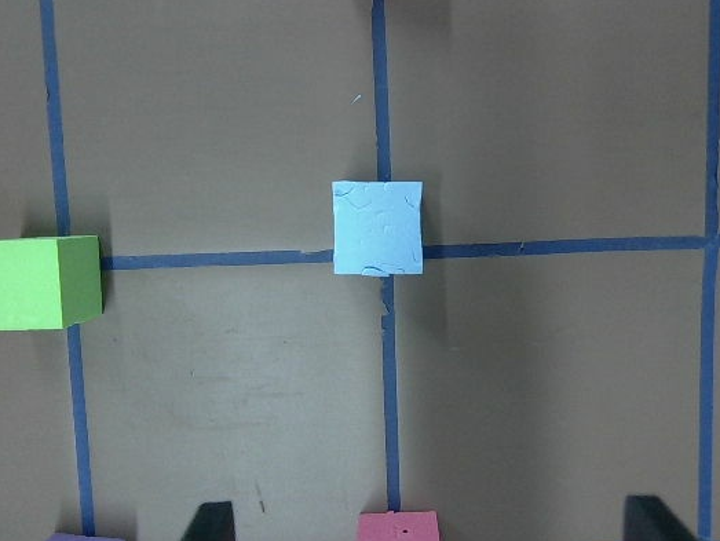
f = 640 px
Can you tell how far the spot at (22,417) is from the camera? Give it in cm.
It's about 50.1 centimetres away.
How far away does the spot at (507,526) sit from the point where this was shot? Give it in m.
Roughly 0.492 metres from the viewpoint.
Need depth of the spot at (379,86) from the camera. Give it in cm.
Its depth is about 47.0 centimetres.
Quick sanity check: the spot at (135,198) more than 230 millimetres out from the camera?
yes
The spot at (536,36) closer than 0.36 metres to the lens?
no
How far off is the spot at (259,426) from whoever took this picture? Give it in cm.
The camera is 49.4 centimetres from the spot at (259,426).
